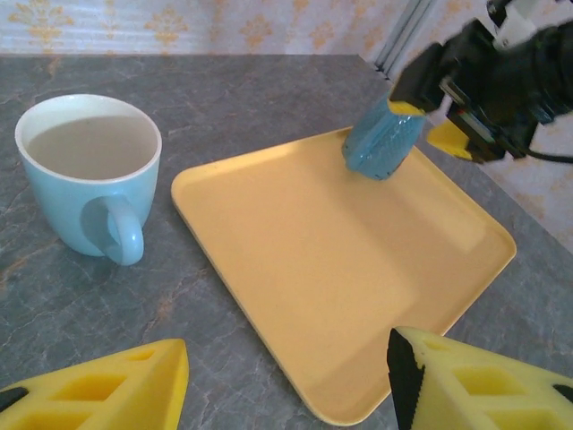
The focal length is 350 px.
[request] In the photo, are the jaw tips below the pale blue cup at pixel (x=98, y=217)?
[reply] yes
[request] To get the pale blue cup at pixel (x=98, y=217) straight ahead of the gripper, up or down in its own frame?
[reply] down
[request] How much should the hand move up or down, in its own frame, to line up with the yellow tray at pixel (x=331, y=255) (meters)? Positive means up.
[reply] -0.122
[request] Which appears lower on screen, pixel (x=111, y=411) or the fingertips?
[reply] pixel (x=111, y=411)
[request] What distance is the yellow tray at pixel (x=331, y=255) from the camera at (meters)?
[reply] 0.362
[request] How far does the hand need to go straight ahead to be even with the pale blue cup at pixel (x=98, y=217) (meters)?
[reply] 0.129
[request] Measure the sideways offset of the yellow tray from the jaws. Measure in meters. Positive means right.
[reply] 0.046
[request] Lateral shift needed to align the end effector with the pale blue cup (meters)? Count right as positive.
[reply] -0.120
